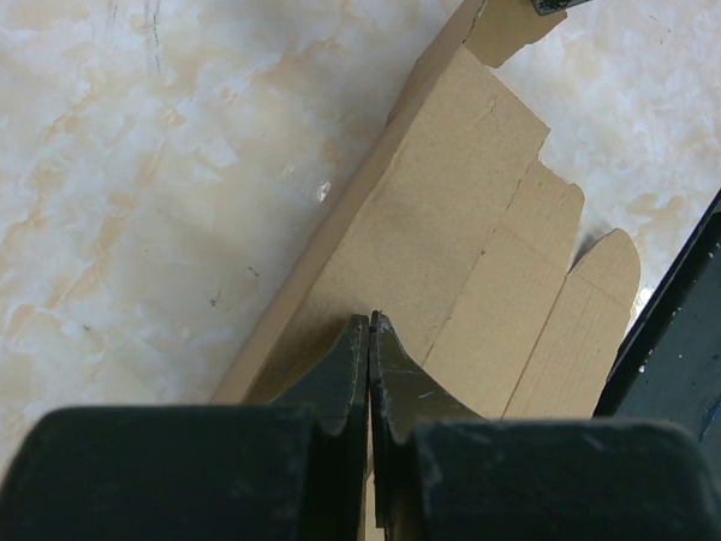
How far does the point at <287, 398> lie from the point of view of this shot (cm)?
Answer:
Roughly 8.3 cm.
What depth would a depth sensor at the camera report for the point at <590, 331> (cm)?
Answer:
Roughly 28.0 cm.
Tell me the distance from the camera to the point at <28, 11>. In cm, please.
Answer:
Roughly 21.0 cm.
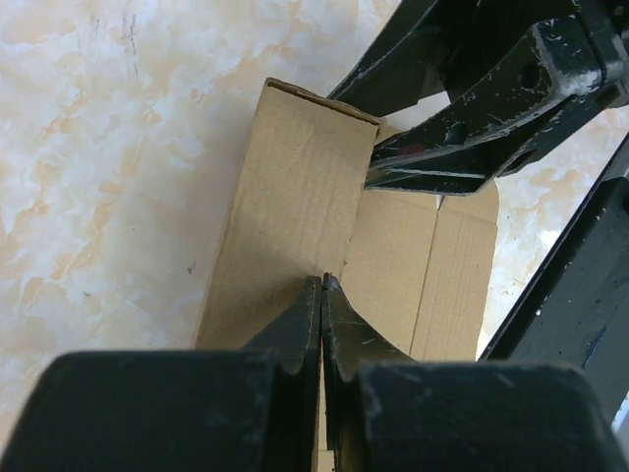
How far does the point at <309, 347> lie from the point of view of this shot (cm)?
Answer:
Roughly 8.1 cm.
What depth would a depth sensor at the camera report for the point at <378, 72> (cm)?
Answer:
Roughly 16.8 cm.
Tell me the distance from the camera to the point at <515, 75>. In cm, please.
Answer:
Roughly 11.6 cm.
